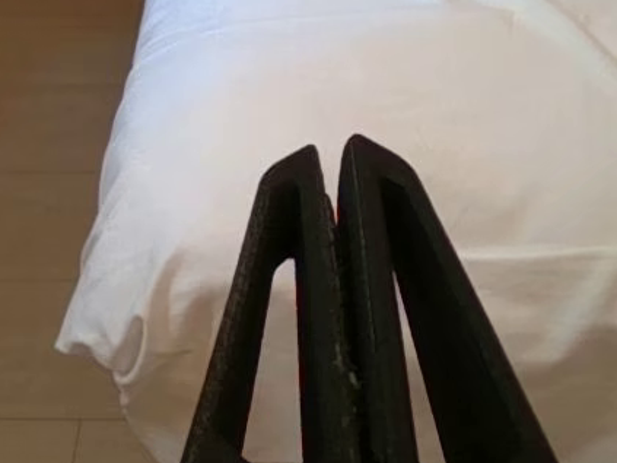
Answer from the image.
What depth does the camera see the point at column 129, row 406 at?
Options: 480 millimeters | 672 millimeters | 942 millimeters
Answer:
480 millimeters
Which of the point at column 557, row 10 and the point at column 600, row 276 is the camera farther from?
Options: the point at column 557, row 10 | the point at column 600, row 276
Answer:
the point at column 557, row 10
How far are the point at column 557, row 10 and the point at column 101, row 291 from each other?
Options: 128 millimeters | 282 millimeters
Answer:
282 millimeters
